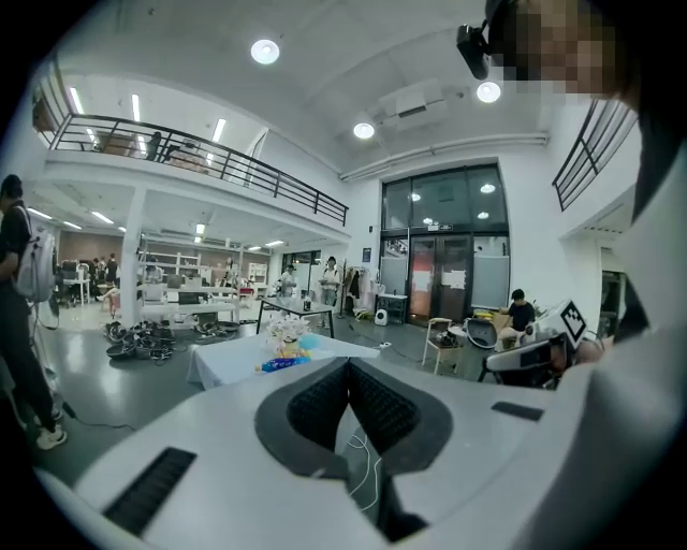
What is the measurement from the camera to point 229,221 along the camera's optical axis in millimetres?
3803

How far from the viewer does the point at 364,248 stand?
505.1 centimetres

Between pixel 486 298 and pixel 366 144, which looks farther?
pixel 366 144

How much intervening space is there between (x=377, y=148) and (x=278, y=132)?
314.5 cm

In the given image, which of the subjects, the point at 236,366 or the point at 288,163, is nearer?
the point at 236,366

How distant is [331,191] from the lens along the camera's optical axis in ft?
16.53

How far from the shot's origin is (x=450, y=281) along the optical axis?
370.2 centimetres

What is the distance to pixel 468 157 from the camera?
3.09 m

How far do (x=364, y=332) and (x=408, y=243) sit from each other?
2.77 meters

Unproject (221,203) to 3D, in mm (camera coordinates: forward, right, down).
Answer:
(2509, -2402, -1407)

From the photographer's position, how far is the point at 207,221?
11.748 ft

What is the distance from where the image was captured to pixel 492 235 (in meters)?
3.11

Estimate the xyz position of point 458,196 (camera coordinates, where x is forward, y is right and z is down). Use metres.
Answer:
(3.636, 3.047, -2.198)

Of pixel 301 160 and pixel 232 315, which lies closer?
pixel 232 315

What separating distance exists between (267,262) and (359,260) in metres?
4.34

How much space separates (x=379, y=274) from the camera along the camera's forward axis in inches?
187.40

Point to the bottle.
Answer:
(281, 364)

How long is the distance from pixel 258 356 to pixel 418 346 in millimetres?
2842
